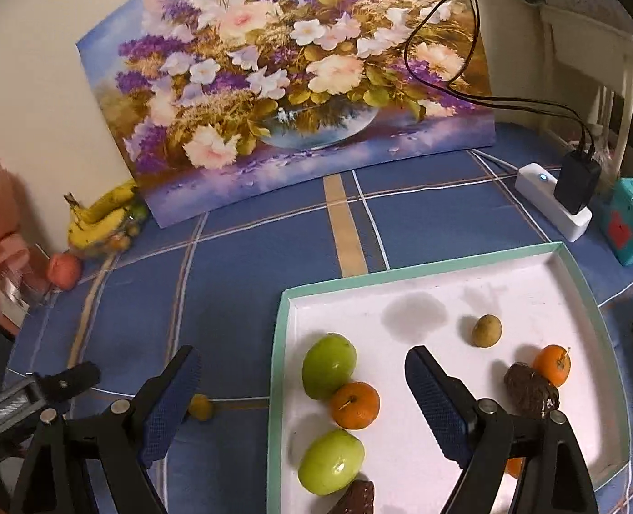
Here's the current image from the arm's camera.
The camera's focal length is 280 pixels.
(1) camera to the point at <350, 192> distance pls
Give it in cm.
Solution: It's roughly 36.3 cm from the lens.
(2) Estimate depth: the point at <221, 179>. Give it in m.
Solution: It's roughly 0.396 m from the lens.
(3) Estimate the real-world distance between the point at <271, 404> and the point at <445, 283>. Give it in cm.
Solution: roughly 18.5 cm
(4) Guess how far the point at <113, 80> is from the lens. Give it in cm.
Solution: Its depth is about 27.4 cm.
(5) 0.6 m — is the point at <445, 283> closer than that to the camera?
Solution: yes
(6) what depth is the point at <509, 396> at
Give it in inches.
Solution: I'd estimate 6.3 in.
